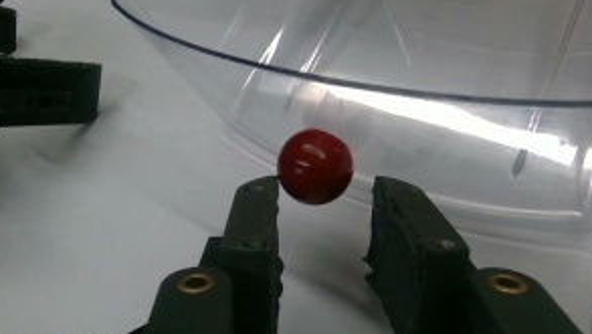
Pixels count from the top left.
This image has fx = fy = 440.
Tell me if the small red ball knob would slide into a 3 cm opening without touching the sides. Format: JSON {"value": true}
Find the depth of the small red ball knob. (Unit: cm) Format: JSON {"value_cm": 8.8}
